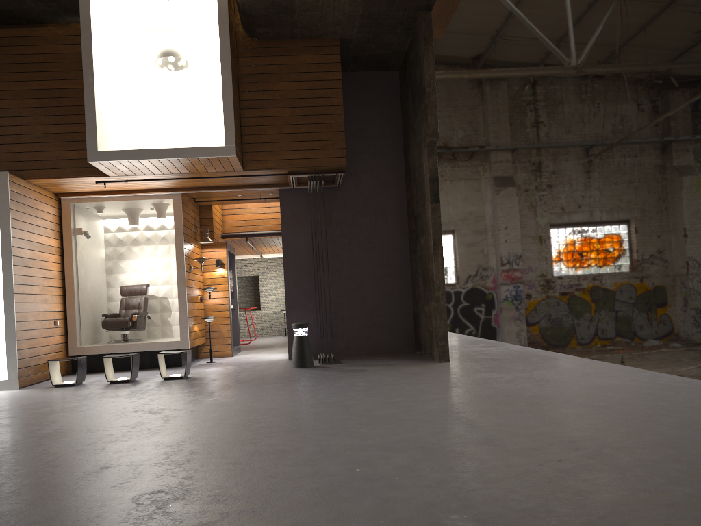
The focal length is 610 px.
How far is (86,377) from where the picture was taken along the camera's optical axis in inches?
385

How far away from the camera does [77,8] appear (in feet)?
30.9

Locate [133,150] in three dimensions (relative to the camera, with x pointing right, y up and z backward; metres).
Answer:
(-2.96, 1.95, -8.27)

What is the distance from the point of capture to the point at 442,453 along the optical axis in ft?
12.1

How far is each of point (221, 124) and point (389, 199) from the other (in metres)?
3.15

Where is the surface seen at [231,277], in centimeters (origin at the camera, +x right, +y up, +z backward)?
(-263, 35, -1345)

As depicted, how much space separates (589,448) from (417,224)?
6.69 metres

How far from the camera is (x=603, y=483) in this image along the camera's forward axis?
2961mm

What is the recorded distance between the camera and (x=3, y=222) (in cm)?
857

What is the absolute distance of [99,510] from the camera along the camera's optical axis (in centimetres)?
299

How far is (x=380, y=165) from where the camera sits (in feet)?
35.6

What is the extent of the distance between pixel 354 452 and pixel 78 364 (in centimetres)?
605

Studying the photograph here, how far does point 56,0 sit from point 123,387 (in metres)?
5.94

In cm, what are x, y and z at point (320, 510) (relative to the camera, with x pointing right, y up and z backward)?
(-14, -100, -280)

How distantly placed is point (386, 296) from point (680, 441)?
734 centimetres

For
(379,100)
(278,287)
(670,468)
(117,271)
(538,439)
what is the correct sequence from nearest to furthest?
(670,468)
(538,439)
(379,100)
(117,271)
(278,287)

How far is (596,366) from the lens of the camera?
7.38 metres

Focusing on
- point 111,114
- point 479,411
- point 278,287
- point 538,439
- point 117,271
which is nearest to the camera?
point 538,439

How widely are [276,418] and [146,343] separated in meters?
5.92

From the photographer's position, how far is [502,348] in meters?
10.6

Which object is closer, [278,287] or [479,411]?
[479,411]

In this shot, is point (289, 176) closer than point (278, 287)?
Yes
